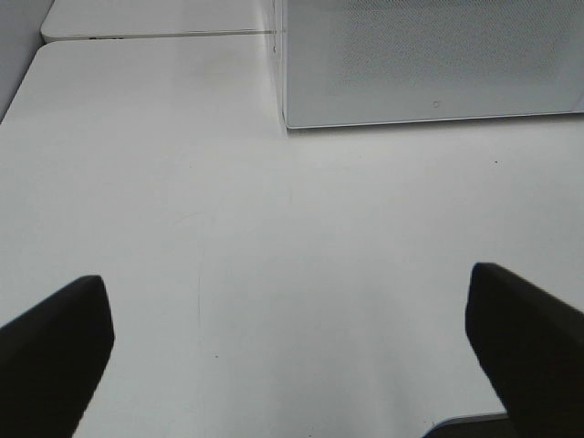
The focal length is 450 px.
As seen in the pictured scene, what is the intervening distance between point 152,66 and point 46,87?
139mm

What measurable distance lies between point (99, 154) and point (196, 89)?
15.6 centimetres

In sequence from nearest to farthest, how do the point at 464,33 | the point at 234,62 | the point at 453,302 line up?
1. the point at 453,302
2. the point at 464,33
3. the point at 234,62

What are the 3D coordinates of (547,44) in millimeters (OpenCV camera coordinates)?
(268, -161, 474)

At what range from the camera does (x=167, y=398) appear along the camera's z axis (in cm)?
34.5

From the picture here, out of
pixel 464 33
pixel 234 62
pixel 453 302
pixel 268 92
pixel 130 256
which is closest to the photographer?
pixel 453 302

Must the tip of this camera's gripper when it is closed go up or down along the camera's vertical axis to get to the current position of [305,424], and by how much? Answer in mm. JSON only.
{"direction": "down", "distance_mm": 134}

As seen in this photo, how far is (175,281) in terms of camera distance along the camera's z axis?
1.348 feet

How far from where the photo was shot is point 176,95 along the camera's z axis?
0.592 meters

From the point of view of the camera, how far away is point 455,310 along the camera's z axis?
1.290 feet

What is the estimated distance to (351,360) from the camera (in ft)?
1.194

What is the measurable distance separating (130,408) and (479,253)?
13.02 inches

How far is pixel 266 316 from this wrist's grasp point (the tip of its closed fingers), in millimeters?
278

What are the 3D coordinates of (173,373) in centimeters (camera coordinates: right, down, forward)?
(-9.2, 13.7, 35.7)

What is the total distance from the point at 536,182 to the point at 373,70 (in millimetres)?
213

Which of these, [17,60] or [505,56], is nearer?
[505,56]

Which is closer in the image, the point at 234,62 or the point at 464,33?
the point at 464,33

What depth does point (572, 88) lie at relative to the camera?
0.519 meters

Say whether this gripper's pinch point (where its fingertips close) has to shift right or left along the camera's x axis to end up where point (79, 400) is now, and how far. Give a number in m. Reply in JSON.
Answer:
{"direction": "left", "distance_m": 0.048}

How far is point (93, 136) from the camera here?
540 millimetres

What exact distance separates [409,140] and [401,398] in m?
0.295

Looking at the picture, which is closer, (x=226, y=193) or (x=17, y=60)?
(x=226, y=193)

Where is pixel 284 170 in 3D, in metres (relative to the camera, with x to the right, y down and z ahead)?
(-0.007, -0.032, 0.503)

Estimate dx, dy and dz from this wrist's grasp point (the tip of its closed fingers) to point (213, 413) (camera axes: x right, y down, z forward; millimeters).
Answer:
(-57, 128, 217)

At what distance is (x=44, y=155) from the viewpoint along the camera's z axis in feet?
1.697

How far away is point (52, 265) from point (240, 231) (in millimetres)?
176

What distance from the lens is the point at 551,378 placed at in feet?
0.291
